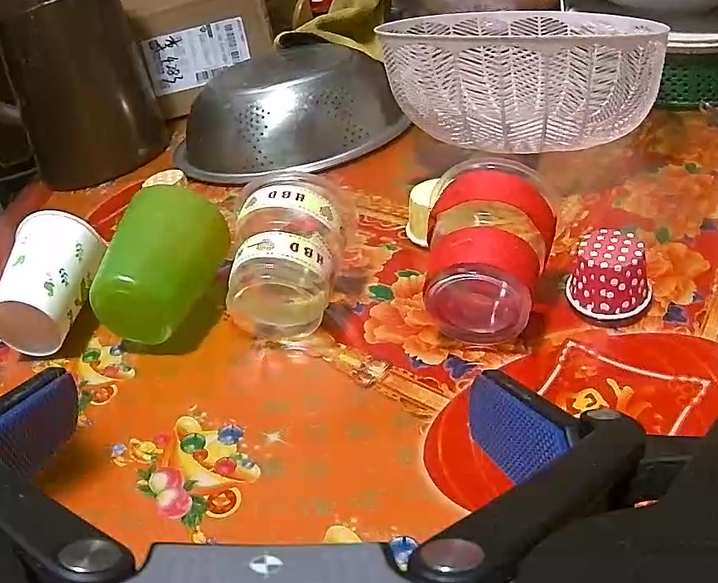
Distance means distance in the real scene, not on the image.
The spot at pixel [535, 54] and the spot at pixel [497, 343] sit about 184 mm from each other.
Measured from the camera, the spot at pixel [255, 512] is 254 mm away.
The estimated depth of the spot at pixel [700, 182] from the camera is 400 mm.
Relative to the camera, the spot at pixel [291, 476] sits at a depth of 269 mm.
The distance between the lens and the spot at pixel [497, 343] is 306 mm.
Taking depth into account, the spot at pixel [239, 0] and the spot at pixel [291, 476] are 588 mm apart.
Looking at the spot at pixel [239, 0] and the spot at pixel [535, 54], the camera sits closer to the spot at pixel [535, 54].
